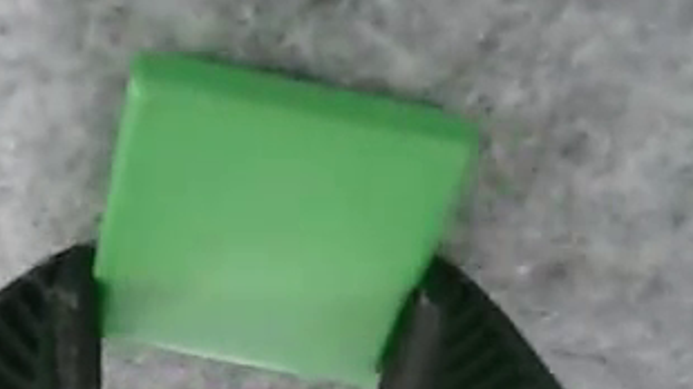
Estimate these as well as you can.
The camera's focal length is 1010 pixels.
Question: Depth of the green square from the viewer? Measure in cm. No need to be exact. Digits only.
Answer: 11

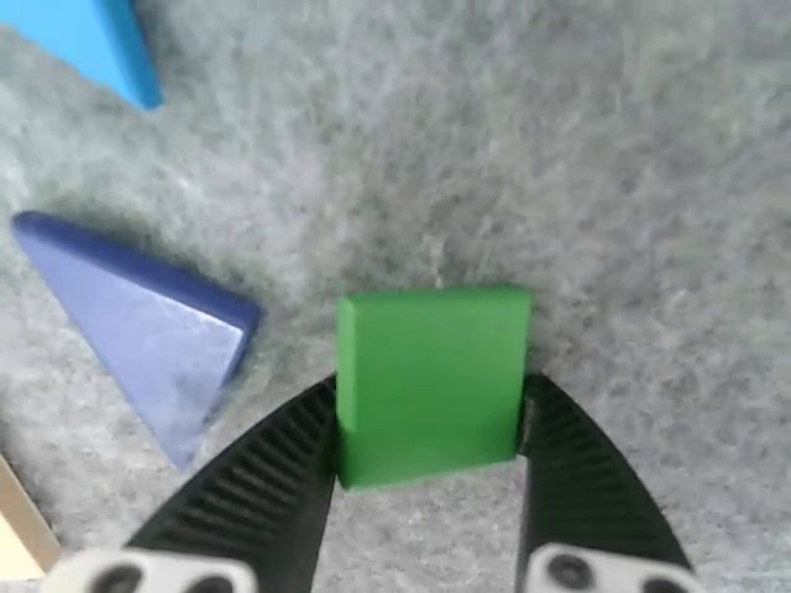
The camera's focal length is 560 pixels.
Question: Depth of the green square from the viewer? Measure in cm. No need to be exact. Digits only.
Answer: 10

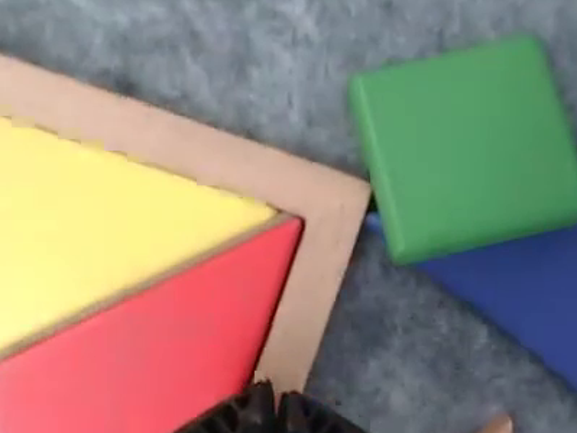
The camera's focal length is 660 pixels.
Question: Depth of the red triangle seen at column 75, row 406 from the viewer? Measure in cm. No need to be exact. Digits only.
Answer: 12

